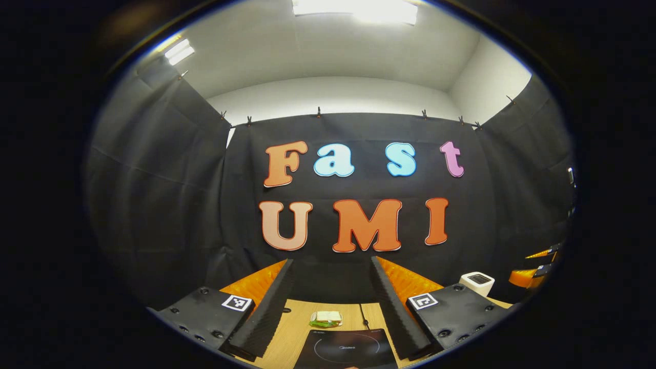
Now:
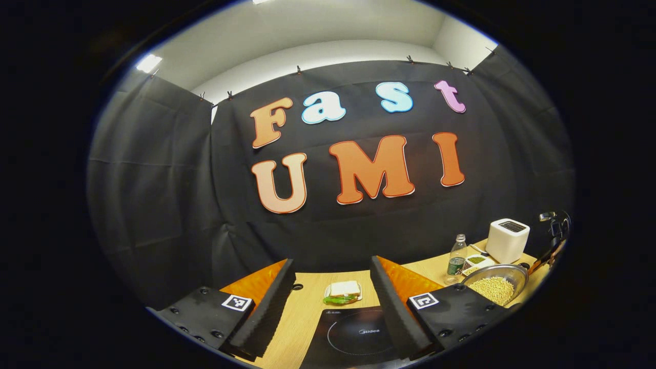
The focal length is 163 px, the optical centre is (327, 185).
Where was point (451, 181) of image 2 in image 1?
[434, 241]
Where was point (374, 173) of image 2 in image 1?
[369, 231]
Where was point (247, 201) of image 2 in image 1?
[248, 229]
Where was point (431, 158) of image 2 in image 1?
[421, 220]
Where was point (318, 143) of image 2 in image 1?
[324, 196]
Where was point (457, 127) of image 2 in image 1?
[451, 192]
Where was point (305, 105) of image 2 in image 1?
[319, 155]
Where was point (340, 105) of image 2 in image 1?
[350, 161]
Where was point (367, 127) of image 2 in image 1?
[370, 188]
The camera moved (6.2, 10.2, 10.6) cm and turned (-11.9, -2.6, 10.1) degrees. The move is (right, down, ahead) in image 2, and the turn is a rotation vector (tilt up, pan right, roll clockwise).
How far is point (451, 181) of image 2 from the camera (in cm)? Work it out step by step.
Match in image 1: (434, 241)
Lens distortion: too large to triangulate
Estimated depth ≈ 60.6 cm
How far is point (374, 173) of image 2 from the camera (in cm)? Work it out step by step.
Match in image 1: (369, 231)
Lens distortion: too large to triangulate
Estimated depth ≈ 66.3 cm
